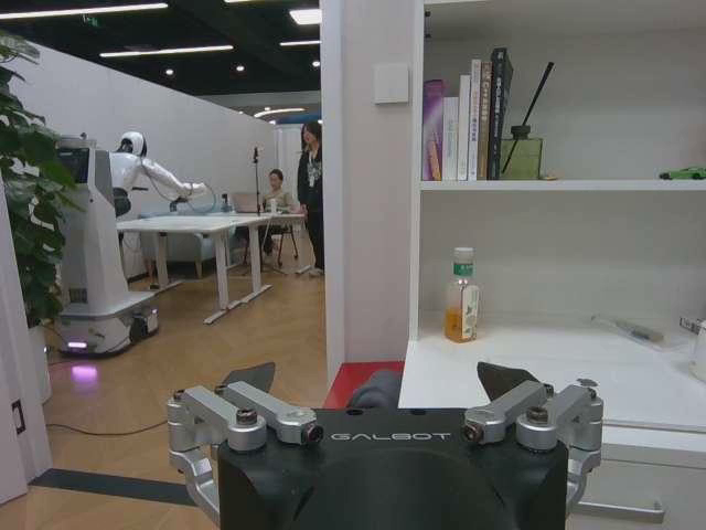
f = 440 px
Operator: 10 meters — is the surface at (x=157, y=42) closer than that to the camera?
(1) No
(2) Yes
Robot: 2
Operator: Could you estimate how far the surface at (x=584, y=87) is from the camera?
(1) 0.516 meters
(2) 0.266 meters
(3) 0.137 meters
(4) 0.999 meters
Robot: 4
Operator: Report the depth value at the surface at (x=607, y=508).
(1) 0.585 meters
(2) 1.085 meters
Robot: 1
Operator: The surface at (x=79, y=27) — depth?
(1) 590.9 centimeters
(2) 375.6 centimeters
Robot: 1
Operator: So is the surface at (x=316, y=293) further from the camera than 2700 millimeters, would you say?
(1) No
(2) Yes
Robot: 2
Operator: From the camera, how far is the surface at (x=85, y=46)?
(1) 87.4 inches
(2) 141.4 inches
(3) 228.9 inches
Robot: 3
